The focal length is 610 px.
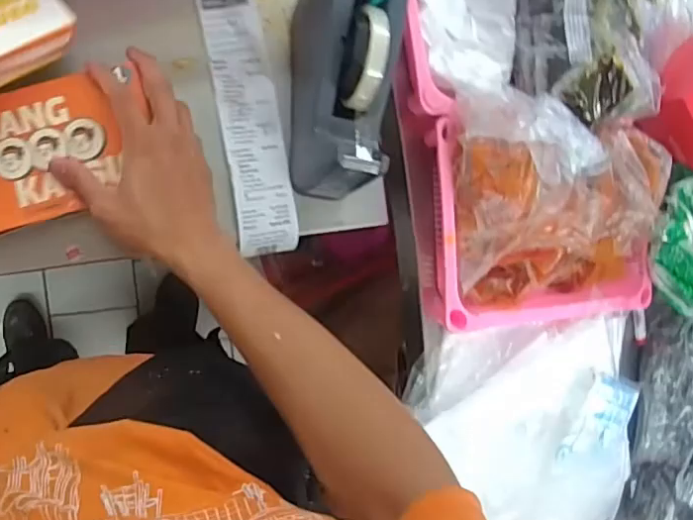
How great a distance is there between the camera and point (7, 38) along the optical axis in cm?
36.3

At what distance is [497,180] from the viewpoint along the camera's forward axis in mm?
548

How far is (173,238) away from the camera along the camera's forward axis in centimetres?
40.0

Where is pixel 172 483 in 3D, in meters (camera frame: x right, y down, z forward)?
(-0.102, 0.140, 0.349)

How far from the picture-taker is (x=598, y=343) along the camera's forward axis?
655mm

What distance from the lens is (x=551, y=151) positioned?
569 millimetres

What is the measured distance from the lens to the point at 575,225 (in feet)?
1.868

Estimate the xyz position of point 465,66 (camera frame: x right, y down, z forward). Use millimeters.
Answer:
(125, -186, 572)

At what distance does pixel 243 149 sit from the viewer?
527mm

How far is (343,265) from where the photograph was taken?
130.8 centimetres

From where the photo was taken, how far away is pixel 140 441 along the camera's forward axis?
36.7 centimetres

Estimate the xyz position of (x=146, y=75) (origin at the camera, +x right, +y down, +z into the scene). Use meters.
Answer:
(-0.152, -0.147, 0.444)
